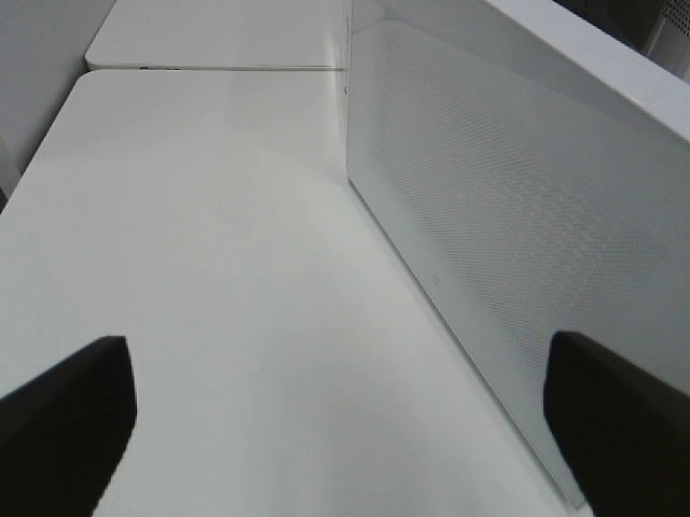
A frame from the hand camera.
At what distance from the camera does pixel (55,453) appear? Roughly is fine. 9 cm.
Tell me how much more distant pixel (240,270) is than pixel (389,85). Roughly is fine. 7 cm.
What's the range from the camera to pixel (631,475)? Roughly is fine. 9 cm.
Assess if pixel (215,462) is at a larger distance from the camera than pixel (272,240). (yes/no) No.
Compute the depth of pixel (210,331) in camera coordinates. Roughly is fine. 43 cm.
